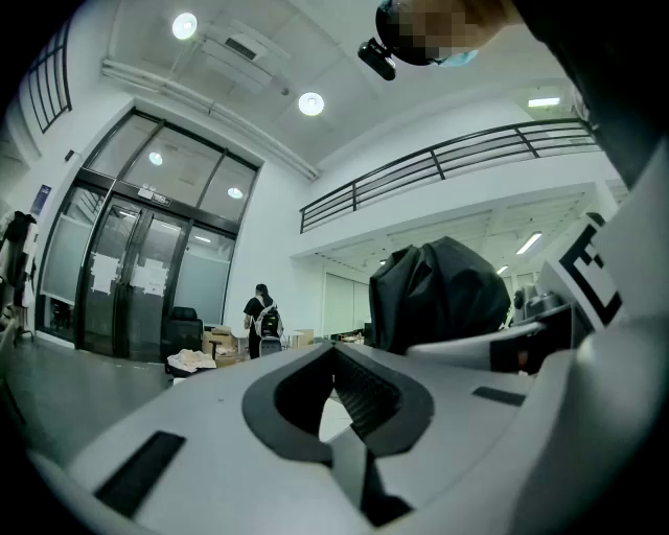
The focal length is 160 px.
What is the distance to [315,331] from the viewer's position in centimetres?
380.4

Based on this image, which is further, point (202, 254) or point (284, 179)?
point (284, 179)

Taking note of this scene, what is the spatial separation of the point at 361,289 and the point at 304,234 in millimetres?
3430

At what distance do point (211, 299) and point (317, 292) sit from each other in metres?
2.421

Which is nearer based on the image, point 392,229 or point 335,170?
point 392,229

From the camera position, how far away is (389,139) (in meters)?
2.655

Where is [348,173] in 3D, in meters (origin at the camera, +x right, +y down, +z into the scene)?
(0.312, -2.079, 3.213)

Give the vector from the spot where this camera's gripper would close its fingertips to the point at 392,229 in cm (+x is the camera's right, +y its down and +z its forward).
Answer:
(85.7, -61.8, 213.7)

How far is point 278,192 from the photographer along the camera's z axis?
3530 millimetres

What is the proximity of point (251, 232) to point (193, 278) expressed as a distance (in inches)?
55.15

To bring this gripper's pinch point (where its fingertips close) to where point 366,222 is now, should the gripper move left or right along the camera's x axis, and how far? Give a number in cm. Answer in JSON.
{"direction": "right", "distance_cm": 49.4}

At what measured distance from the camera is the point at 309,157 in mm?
3640

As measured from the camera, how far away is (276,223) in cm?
339.9

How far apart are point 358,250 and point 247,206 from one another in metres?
2.690

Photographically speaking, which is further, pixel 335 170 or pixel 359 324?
pixel 359 324

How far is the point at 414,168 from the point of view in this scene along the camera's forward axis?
7.145ft

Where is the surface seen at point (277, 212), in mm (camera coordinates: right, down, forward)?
(-1326, -1269, 3449)

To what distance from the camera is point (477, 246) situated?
9.513ft

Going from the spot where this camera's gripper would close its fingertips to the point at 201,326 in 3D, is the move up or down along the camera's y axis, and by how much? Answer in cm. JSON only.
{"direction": "down", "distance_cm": 76.8}

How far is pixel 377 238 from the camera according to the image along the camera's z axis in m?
2.708

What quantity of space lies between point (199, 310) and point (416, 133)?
203.84 inches

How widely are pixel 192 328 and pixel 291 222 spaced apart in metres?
2.961

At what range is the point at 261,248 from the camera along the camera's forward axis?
307.8 centimetres

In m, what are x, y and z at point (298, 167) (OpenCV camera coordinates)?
(-0.955, -2.633, 3.721)

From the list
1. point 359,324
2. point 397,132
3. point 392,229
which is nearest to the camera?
point 392,229

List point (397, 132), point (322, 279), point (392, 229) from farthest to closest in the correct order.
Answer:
point (322, 279) → point (397, 132) → point (392, 229)

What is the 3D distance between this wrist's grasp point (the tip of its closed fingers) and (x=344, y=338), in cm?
494.6
